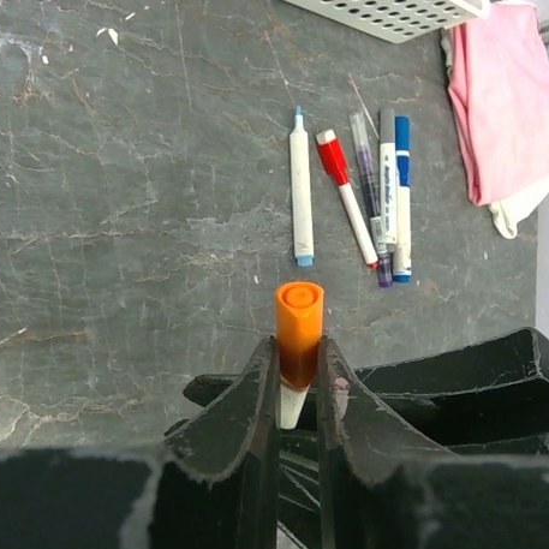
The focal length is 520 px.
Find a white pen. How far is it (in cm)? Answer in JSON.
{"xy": [297, 138], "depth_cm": 35.9}
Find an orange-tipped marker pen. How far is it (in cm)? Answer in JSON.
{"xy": [300, 294], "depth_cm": 13.1}
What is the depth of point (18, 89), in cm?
23.9
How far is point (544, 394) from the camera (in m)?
0.16
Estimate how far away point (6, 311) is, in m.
0.23
